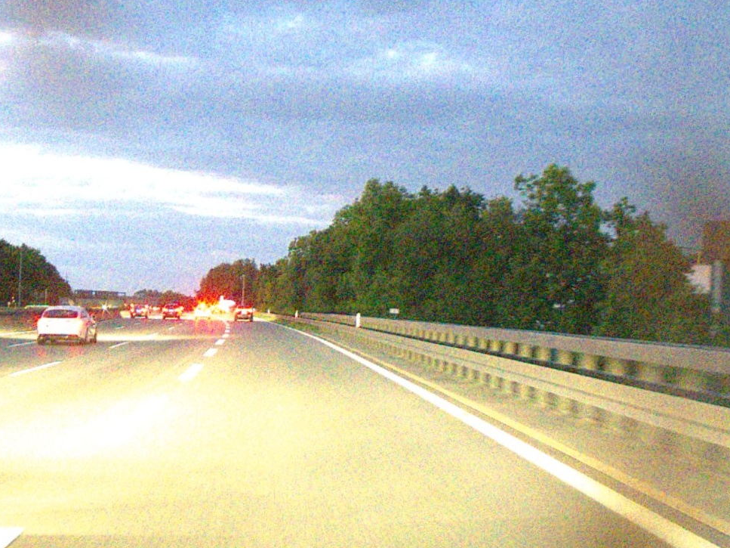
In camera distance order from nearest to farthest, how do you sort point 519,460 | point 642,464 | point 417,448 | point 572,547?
point 572,547
point 642,464
point 519,460
point 417,448

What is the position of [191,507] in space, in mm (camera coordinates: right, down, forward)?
(-1331, 1707, 9259)

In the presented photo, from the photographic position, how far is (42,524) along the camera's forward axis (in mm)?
8477

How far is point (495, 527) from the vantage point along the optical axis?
28.5 feet

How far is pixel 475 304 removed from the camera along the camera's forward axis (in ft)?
239

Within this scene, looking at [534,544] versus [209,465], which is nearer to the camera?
[534,544]

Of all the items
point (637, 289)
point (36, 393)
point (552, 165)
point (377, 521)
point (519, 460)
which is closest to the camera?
point (377, 521)

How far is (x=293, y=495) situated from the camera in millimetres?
9979

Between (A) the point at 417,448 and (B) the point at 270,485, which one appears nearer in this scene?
(B) the point at 270,485

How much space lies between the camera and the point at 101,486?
34.0 feet

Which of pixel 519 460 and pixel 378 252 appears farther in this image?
pixel 378 252

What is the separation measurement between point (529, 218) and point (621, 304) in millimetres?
9142

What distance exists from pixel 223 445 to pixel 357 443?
157cm

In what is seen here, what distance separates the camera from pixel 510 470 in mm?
11874

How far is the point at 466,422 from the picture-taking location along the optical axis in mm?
16777

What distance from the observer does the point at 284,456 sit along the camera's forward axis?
1265 cm

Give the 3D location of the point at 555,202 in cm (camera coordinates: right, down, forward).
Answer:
(1134, -402, 7353)

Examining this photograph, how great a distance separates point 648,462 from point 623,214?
223 feet

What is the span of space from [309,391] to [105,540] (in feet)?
47.5

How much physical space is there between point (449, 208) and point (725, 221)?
1668cm

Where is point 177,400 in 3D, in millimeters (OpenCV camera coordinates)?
(-3078, 1970, 19842)

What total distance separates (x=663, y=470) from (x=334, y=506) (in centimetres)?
350

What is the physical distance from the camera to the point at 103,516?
8.85 meters
